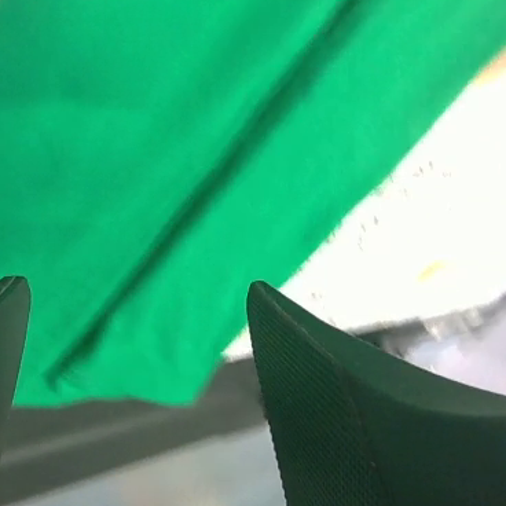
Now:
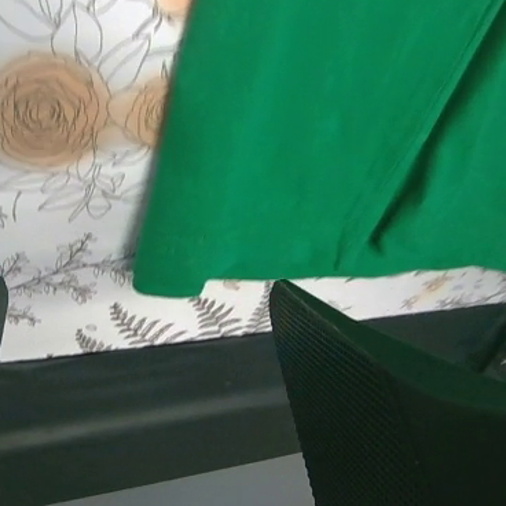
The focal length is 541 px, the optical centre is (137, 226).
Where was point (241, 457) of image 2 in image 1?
[77, 479]
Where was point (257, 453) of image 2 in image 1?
[91, 474]
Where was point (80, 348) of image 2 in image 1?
out of view
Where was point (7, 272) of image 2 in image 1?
out of view
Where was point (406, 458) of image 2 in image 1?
on the gripper
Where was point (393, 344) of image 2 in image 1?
on the gripper
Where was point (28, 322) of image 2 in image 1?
out of view
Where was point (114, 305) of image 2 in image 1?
out of view
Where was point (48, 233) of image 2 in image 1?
out of view
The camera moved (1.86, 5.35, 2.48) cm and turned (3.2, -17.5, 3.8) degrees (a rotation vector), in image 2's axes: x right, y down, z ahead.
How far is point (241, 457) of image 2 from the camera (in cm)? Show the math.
In image 1: (77, 479)
Lens distortion: small
With the camera's turn undone = (77, 479) rotated by (-3.2, 17.5, -3.8) degrees = (263, 520)
Disparity in y = 520 - 457 = 63 px
Pixels from centre = 520 - 226 = 294 px
Depth = (focal length * move down - pixels from centre * move ahead) / disparity = (541 * 5.35 - 294 * 2.48) / 63 = (2894.35 - 729.12) / 63 = 2165.23 / 63 = 34.4 cm
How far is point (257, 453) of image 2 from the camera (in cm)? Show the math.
In image 1: (91, 474)
Lens distortion: small
With the camera's turn undone = (91, 474) rotated by (-3.2, 17.5, -3.8) degrees = (278, 516)
Disparity in y = 516 - 453 = 63 px
Pixels from centre = 516 - 226 = 290 px
Depth = (focal length * move down - pixels from centre * move ahead) / disparity = (541 * 5.35 - 290 * 2.48) / 63 = (2894.35 - 719.2) / 63 = 2175.15 / 63 = 34.5 cm
